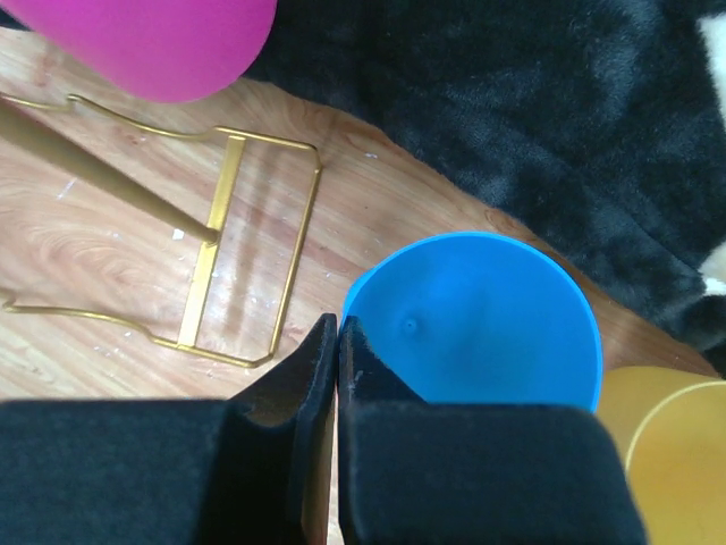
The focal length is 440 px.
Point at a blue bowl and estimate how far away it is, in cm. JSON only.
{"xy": [472, 317], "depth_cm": 18.0}
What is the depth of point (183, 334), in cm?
32.9
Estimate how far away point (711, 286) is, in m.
0.216
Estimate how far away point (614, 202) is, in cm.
21.1
